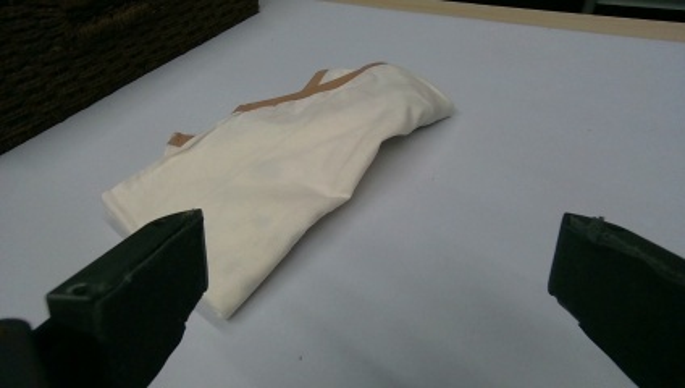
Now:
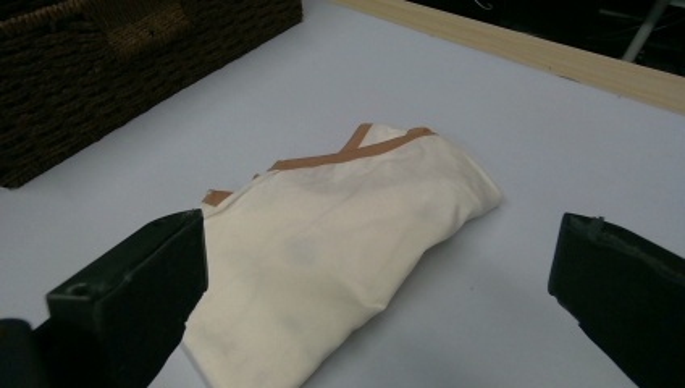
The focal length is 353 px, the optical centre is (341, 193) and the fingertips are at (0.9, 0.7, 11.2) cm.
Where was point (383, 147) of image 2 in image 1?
[340, 81]
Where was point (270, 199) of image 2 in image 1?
[234, 134]
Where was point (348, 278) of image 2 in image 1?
[311, 182]
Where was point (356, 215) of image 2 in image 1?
[317, 134]
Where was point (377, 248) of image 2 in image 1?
[338, 153]
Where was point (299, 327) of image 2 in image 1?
[268, 222]
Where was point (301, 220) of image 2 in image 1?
[265, 146]
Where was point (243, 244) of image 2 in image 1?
[209, 173]
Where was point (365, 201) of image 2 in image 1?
[325, 121]
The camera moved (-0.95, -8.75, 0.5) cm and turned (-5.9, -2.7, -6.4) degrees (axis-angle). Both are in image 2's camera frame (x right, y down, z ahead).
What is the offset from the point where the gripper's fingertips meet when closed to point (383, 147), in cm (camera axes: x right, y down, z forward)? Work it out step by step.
Match in image 1: (340, 81)
Lens distortion: small
With the camera's turn undone = (340, 81) rotated by (5.9, 2.7, 6.4) degrees = (372, 41)
Shift in y = 41 - 147 = -106 px
Pixels from centre = 41 - 193 = -152 px
Depth = (focal length * move down - pixels from centre * move ahead) / shift = (353 * (-8.75) - (-152) * 0.5) / (-106) = (-3088.75 - (-76)) / (-106) = -3012.75 / (-106) = 28.4 cm
Right of the camera = (x - centre x) * depth / focal length = (383 - 341) * 28.4 / 353 = 3.4 cm
Down from the camera = (y - centre y) * depth / focal length = (147 - 193) * 28.4 / 353 = -3.7 cm
Offset = (right, down, depth) - fingertips = (3.4, -3.7, 28.4) - (0.9, 0.7, 11.2) = (2.5, -4.4, 17.2) cm
Between the fingers? no
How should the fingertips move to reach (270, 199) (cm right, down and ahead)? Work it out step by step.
Match in image 1: (234, 134)
Lens distortion: small
With the camera's turn undone = (234, 134) rotated by (5.9, 2.7, 6.4) degrees = (259, 86)
Shift in y = 86 - 199 = -113 px
Pixels from centre = 86 - 193 = -107 px
Depth = (focal length * move down - pixels from centre * move ahead) / shift = (353 * (-8.75) - (-107) * 0.5) / (-113) = (-3088.75 - (-53.5)) / (-113) = -3035.25 / (-113) = 26.9 cm
Right of the camera = (x - centre x) * depth / focal length = (270 - 341) * 26.9 / 353 = -5.4 cm
Down from the camera = (y - centre y) * depth / focal length = (199 - 193) * 26.9 / 353 = 0.5 cm
Offset = (right, down, depth) - fingertips = (-5.4, 0.5, 26.9) - (0.9, 0.7, 11.2) = (-6.3, -0.2, 15.7) cm
Between the fingers? no
